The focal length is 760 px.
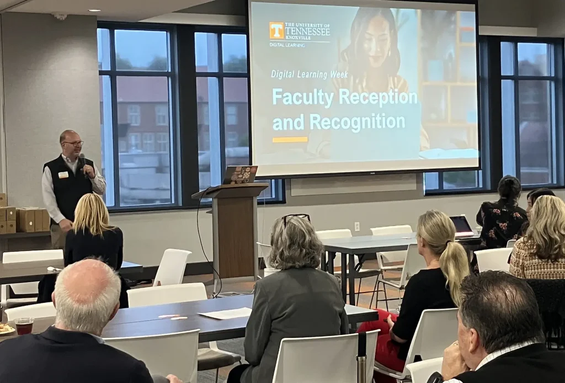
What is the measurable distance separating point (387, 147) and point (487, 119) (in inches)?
84.9

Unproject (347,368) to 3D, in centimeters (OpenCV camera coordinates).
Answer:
(30, 81, 348)

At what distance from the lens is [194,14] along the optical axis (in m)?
9.93

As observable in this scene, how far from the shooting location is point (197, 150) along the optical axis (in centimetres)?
1017

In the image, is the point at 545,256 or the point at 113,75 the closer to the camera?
the point at 545,256

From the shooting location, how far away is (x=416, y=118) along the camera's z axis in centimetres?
1109

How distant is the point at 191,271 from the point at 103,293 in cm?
781

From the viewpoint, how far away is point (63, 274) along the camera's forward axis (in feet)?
7.70

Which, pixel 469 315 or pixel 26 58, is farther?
pixel 26 58

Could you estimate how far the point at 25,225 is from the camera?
26.4 feet

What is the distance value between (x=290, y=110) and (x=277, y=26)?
3.62ft

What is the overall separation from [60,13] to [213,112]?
255 cm

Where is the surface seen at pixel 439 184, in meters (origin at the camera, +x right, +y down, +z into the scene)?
(2.43, -0.11, 11.83)

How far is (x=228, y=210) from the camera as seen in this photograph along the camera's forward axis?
8.08 m

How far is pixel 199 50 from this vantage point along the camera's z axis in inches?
399

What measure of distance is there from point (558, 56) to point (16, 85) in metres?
8.65

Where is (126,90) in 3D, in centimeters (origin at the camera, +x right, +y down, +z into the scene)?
(-200, -129, 983)

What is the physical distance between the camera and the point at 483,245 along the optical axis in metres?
6.99

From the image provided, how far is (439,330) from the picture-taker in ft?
12.7

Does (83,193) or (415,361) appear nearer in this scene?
(415,361)

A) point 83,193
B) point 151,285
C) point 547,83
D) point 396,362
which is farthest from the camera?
point 547,83

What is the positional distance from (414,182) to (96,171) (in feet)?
17.1

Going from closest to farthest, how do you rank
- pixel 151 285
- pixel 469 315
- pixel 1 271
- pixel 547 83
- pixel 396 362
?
1. pixel 469 315
2. pixel 396 362
3. pixel 1 271
4. pixel 151 285
5. pixel 547 83
